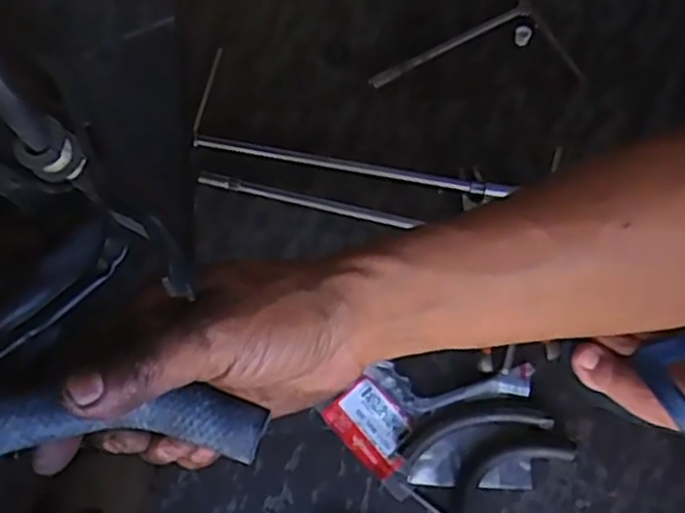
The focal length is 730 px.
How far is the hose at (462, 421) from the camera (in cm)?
56.7
